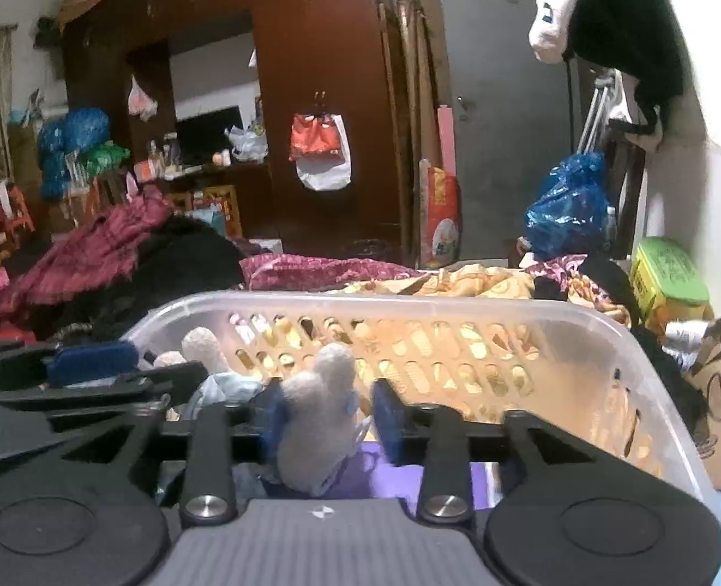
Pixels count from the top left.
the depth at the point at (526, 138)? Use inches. Its depth is about 88.1in.
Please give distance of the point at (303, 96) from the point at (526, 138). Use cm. That's roughly 136.8cm.
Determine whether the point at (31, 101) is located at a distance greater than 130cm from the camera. yep
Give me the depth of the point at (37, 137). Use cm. Maybe 230.6cm.
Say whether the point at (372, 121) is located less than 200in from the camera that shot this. yep
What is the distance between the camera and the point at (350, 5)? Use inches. Its depth is about 73.0in.
